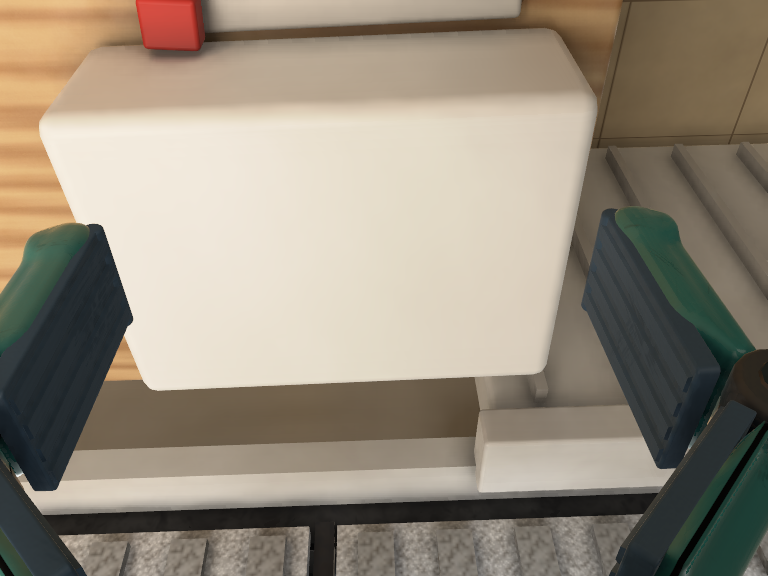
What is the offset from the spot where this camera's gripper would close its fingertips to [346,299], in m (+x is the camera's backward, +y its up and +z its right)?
(-0.439, -0.015, -0.027)

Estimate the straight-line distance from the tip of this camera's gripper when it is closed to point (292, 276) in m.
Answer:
0.42

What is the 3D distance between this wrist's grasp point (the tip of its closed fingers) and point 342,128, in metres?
0.35

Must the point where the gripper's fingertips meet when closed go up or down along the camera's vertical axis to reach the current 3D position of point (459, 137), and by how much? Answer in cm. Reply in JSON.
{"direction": "up", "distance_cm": 10.2}

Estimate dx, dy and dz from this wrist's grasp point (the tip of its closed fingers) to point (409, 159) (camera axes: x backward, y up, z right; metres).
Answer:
(-0.348, 0.089, 0.024)

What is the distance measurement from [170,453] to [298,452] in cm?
18.7

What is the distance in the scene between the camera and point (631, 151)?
4.687 feet

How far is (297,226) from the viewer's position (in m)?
0.52

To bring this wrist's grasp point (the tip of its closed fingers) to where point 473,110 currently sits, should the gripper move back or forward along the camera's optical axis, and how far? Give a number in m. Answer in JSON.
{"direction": "forward", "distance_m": 0.326}

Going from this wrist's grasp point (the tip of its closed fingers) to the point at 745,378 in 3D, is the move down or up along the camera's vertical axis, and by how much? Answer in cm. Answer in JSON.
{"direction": "down", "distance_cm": 1.8}

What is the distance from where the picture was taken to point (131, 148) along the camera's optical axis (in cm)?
47.1

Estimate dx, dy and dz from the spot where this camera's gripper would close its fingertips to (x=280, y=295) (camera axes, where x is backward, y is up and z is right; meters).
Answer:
(-0.433, -0.011, -0.083)

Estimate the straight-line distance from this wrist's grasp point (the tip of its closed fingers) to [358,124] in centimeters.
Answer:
34.6

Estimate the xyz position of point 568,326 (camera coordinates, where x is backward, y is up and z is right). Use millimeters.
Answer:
(-1041, -60, 290)

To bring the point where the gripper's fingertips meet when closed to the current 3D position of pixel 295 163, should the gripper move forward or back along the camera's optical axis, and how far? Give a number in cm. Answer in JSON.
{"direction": "forward", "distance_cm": 34.7}

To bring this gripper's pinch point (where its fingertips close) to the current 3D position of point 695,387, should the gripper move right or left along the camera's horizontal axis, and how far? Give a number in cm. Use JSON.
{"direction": "right", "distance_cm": 5.1}

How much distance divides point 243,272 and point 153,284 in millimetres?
78

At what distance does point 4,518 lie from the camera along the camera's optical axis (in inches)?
3.08

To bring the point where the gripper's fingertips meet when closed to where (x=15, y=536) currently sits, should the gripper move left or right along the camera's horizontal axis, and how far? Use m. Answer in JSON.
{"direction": "left", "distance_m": 0.037}

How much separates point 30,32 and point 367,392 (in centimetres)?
82.1
